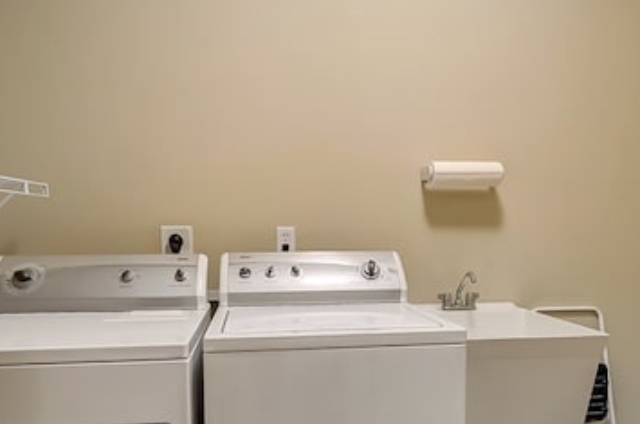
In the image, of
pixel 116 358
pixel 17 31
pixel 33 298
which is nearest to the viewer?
pixel 116 358

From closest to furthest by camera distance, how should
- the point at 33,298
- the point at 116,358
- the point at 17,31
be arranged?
the point at 116,358 < the point at 33,298 < the point at 17,31

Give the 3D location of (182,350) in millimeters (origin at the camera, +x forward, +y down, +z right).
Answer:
(1189, 326, -318)

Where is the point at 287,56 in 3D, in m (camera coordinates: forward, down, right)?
(2.09, -0.58, -0.12)

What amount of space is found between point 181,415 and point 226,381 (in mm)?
127

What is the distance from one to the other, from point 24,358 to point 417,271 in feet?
4.76

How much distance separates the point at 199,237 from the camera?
2.03m

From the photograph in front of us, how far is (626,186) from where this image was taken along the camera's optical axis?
2.23m

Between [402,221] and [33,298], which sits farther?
[402,221]

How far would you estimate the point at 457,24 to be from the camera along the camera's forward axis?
7.15 ft

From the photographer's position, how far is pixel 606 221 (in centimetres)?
222

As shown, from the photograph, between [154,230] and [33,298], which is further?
[154,230]

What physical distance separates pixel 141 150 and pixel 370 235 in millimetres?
941

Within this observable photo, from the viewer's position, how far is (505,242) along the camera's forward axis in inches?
85.5

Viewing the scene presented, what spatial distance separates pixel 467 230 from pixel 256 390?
1.25 meters

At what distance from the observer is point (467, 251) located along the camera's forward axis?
84.8 inches

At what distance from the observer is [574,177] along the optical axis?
2214 mm

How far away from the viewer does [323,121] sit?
210 centimetres

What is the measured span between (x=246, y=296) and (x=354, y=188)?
64 centimetres

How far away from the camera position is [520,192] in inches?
86.1

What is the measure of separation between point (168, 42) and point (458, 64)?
1126mm

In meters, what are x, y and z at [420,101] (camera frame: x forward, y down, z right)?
(2.15, -0.42, 0.40)
